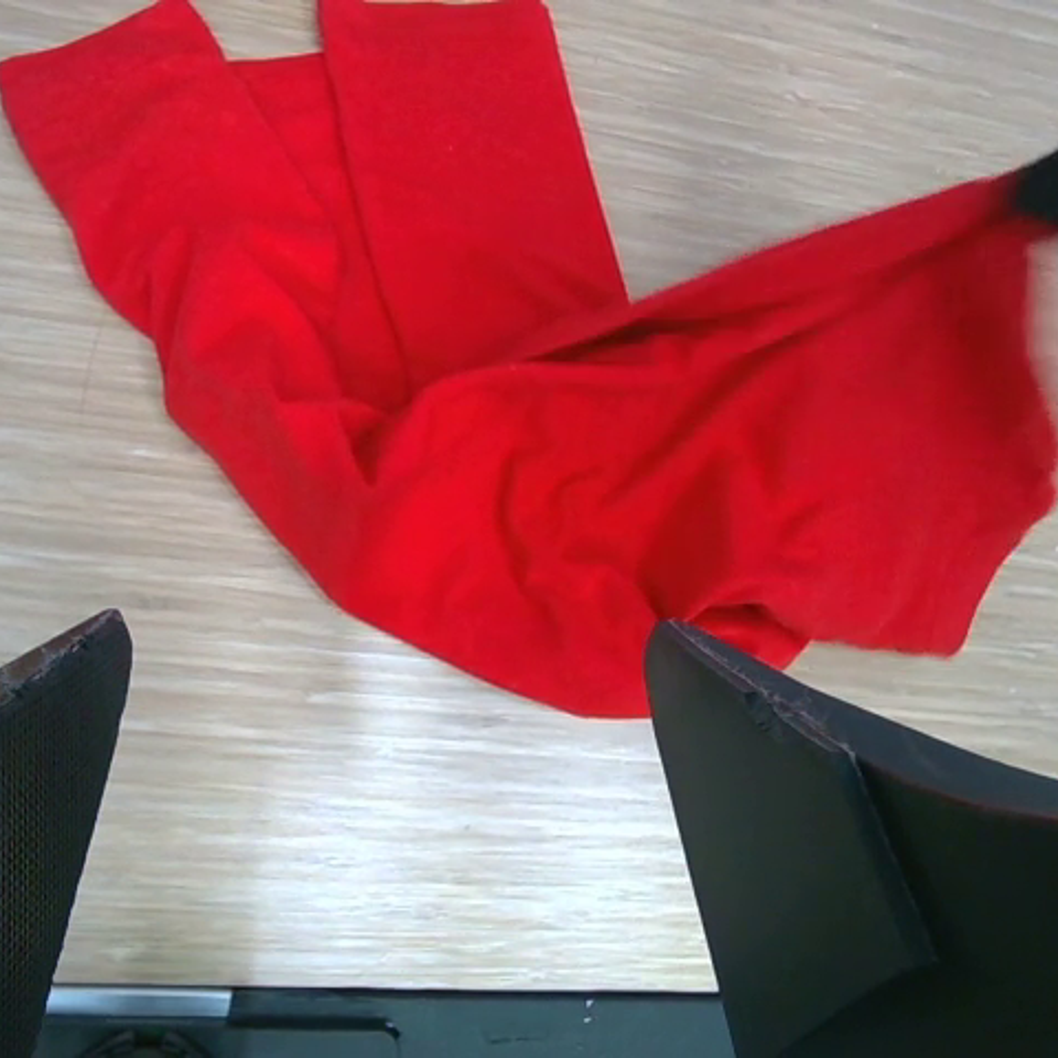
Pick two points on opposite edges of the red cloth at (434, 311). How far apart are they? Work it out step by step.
Actual span: about 50.1 cm
Edge pixels: (32, 162), (1023, 531)
Apparent span = sqrt((1023 - 32)^2 + (531 - 162)^2) = 1057 px
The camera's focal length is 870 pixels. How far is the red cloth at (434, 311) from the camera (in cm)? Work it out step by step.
Depth = focal length * actual span / apparent span = 870 * 50.1 / 1057 = 41.2 cm
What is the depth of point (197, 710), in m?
0.362
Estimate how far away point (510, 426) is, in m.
0.381
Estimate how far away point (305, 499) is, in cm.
36.3
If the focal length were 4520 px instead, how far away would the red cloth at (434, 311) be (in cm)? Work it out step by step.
Depth = focal length * actual span / apparent span = 4520 * 50.1 / 1057 = 214.2 cm
